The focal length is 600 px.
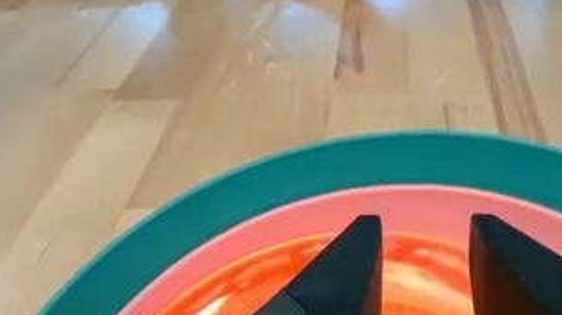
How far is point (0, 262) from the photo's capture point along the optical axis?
0.295 meters

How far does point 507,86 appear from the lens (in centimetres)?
34.4

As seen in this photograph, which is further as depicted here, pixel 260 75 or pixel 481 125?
pixel 260 75

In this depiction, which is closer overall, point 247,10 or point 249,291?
point 249,291

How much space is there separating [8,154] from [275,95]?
0.155 m

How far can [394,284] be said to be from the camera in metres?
0.206

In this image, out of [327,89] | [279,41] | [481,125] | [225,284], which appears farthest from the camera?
[279,41]

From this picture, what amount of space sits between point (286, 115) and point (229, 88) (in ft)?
0.175

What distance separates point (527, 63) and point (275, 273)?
0.779ft

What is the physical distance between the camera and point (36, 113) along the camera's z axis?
15.66 inches

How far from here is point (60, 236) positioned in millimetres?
304

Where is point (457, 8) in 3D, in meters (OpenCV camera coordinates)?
(0.132, -0.112, 0.432)

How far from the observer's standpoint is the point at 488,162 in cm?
23.5

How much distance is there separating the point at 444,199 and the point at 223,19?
0.302m

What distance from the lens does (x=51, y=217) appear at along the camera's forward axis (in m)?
0.315

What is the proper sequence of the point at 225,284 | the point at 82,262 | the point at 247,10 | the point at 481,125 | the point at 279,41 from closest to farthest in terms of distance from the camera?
the point at 225,284
the point at 82,262
the point at 481,125
the point at 279,41
the point at 247,10

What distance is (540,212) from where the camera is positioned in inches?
7.87

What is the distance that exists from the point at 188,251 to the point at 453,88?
200 millimetres

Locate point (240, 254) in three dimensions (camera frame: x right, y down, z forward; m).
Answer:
(-0.013, 0.033, 0.211)

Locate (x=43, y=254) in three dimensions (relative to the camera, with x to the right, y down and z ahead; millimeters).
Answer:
(-107, 44, 295)

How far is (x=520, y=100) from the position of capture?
33.0 centimetres

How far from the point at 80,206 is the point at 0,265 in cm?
4.4

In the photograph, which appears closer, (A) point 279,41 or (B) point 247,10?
(A) point 279,41
